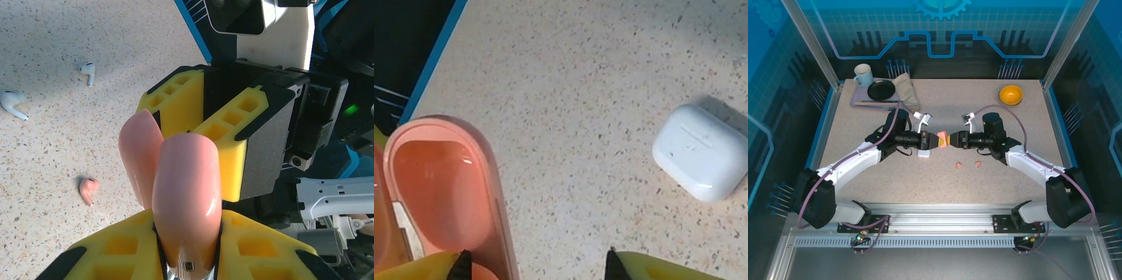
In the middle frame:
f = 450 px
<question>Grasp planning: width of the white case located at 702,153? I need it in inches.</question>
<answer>2.2 in</answer>
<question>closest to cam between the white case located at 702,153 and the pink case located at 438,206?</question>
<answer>the pink case</answer>
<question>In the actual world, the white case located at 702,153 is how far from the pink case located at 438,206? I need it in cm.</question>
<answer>19.7 cm</answer>
